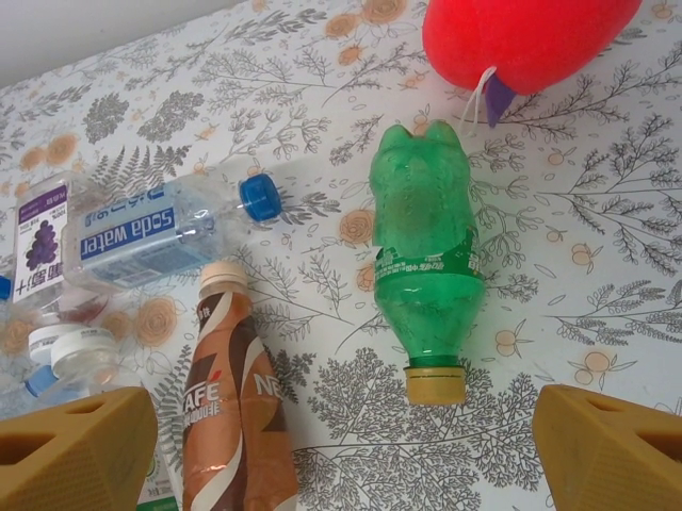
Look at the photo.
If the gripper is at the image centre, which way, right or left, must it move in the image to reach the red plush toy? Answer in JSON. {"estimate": "right"}
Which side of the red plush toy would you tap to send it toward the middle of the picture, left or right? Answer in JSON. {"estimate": "right"}
